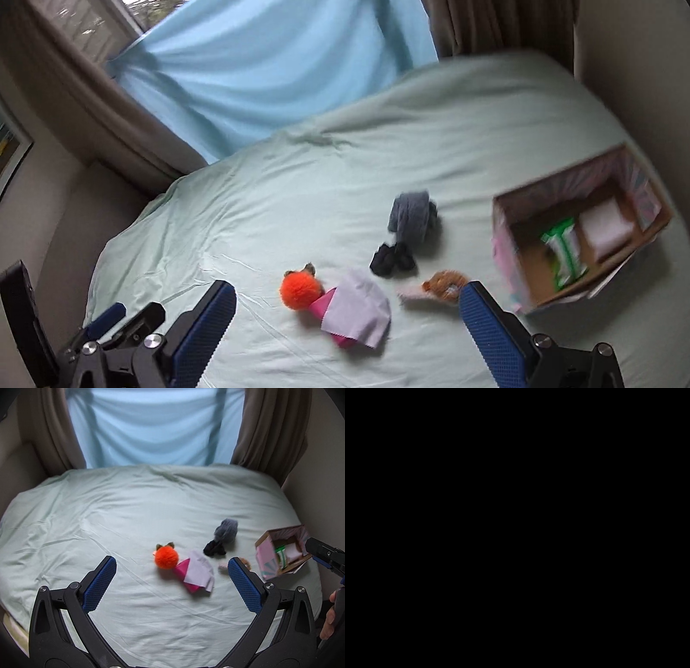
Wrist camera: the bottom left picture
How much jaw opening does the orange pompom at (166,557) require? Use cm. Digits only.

7.4

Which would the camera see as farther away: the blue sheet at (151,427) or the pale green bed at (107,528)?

blue sheet

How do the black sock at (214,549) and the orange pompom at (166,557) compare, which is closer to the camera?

orange pompom

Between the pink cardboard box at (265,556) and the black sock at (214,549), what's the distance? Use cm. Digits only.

20.8

